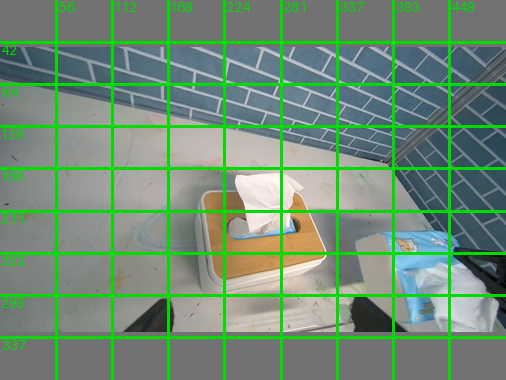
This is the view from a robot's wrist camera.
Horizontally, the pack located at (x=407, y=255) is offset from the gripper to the right.
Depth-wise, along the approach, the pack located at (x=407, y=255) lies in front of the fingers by 12.6 centimeters.
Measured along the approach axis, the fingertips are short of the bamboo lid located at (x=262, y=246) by 13.0 centimeters.
